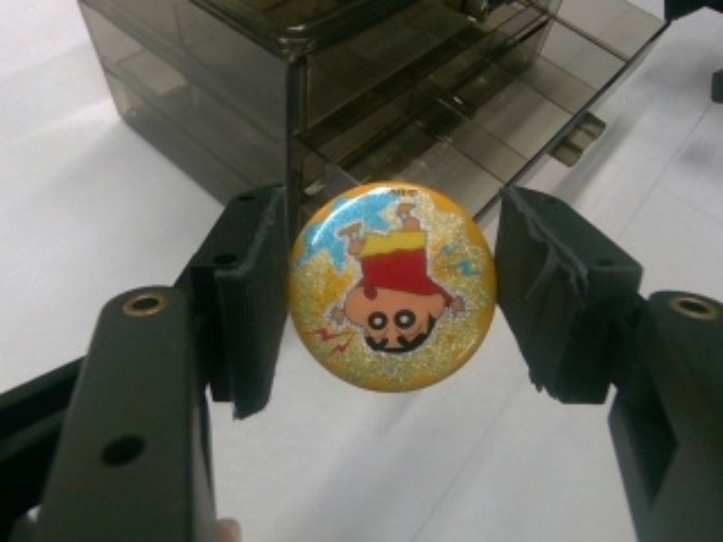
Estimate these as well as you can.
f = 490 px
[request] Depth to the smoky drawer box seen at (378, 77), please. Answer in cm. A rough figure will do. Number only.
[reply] 19
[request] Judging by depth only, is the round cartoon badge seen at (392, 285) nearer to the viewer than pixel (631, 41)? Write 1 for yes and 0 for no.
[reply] 1
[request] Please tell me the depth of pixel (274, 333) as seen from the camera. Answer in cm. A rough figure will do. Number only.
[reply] 9
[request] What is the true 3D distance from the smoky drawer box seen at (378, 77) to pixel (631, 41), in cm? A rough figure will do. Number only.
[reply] 18
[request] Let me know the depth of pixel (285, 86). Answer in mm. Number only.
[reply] 147
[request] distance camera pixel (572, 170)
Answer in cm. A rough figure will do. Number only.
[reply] 28
